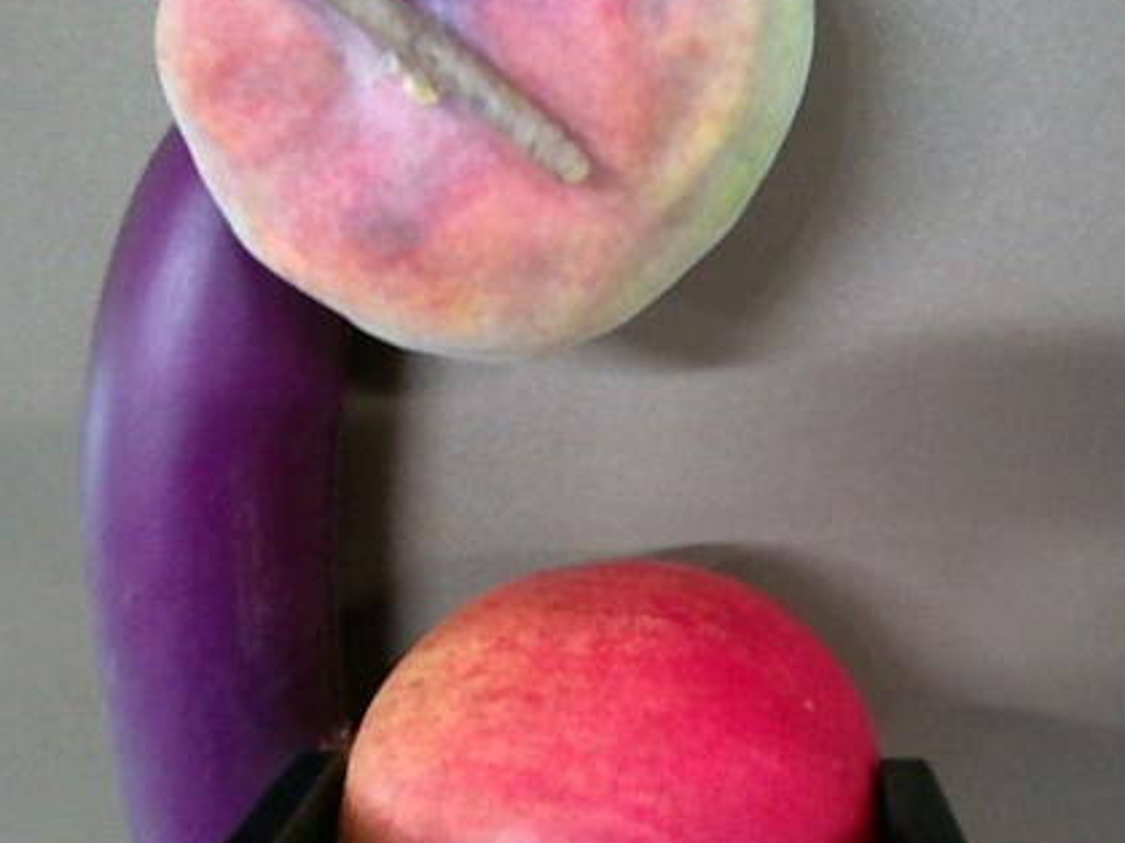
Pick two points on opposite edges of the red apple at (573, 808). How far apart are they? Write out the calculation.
Real size ≈ 6.9 cm
Endpoints: (345, 808), (873, 808)
Size in pixels = 873 - 345 = 528 px
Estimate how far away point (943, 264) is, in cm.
16.2
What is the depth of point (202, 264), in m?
0.15
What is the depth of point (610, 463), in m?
0.18
